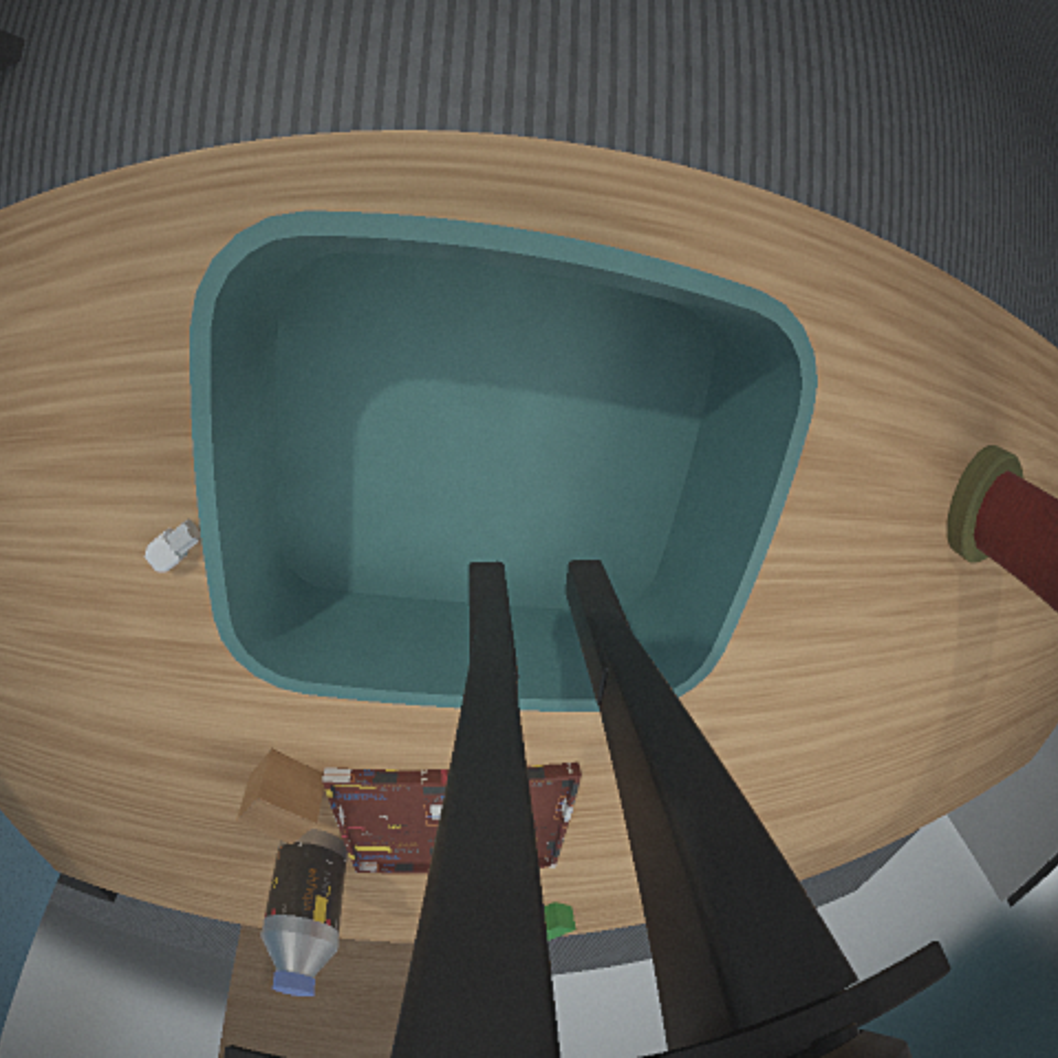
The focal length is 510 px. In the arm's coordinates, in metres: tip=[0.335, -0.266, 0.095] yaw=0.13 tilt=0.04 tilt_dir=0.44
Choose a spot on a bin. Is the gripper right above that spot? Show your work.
Bin: at (479, 450)
Where the gripper would land: (496, 453)
Gap right in the picture ≈ -0.008 m
Gap up in the picture ≈ 0.002 m
Picture right, in the arm's axes = (cos(yaw), sin(yaw)) = (cos(0.13), sin(0.13)) = (0.992, 0.130)
Picture up, in the arm's axes = (-sin(yaw), cos(yaw)) = (-0.130, 0.992)
Move = gap right · picture right + gap up · picture up = -0.008 · (0.992, 0.130) + 0.002 · (-0.130, 0.992) = (-0.008, 0.001) m
New position = tip + move = (0.335, -0.266) + (-0.008, 0.001) = (0.327, -0.265) m
Distance to move = √((-0.008)² + 0.001²) = 0.008 m
Lined up (within 0.02 m)? 0.008 < 0.02, so yes
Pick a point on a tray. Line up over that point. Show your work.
Tray: at (411, 814)
Where the gripper would land: (496, 453)
Gap right in the picture ≈ -0.060 m
Gap up in the picture ≈ -0.272 m
Picture right, in the arm's axes = (cos(yaw), sin(yaw)) = (cos(0.13), sin(0.13)) = (0.992, 0.130)
Picture up, in the arm's axes = (-sin(yaw), cos(yaw)) = (-0.130, 0.992)
Move = gap right · picture right + gap up · picture up = -0.060 · (0.992, 0.130) + (-0.272) · (-0.130, 0.992) = (-0.024, -0.278) m
New position = tip + move = (0.335, -0.266) + (-0.024, -0.278) = (0.311, -0.544) m
Distance to move = √((-0.024)² + (-0.278)²) = 0.279 m
Lined up to begin with (within 0.02 m)? 0.279 ≥ 0.02, so no
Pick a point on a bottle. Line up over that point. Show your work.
Bottle: at (305, 909)
Where the gripper would land: (496, 453)
Gap right in the picture ≈ -0.140 m
Gap up in the picture ≈ -0.303 m
Picture right, in the arm's axes = (cos(yaw), sin(yaw)) = (cos(0.13), sin(0.13)) = (0.992, 0.130)
Picture up, in the arm's axes = (-sin(yaw), cos(yaw)) = (-0.130, 0.992)
Move = gap right · picture right + gap up · picture up = -0.140 · (0.992, 0.130) + (-0.303) · (-0.130, 0.992) = (-0.099, -0.319) m
New position = tip + move = (0.335, -0.266) + (-0.099, -0.319) = (0.236, -0.585) m
Distance to move = √((-0.099)² + (-0.319)²) = 0.334 m
Lined up to begin with (within 0.02 m)? 0.334 ≥ 0.02, so no
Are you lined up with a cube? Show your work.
Cube: at (283, 799)
Where the gripper would land: (496, 453)
Gap right in the picture ≈ -0.135 m
Gap up in the picture ≈ -0.207 m
Picture right, in the arm's axes = (cos(yaw), sin(yaw)) = (cos(0.13), sin(0.13)) = (0.992, 0.130)
Picture up, in the arm's axes = (-sin(yaw), cos(yaw)) = (-0.130, 0.992)
Move = gap right · picture right + gap up · picture up = -0.135 · (0.992, 0.130) + (-0.207) · (-0.130, 0.992) = (-0.107, -0.223) m
New position = tip + move = (0.335, -0.266) + (-0.107, -0.223) = (0.228, -0.489) m
Distance to move = √((-0.107)² + (-0.223)²) = 0.247 m
Lined up (within 0.02 m)? 0.247 ≥ 0.02, so no
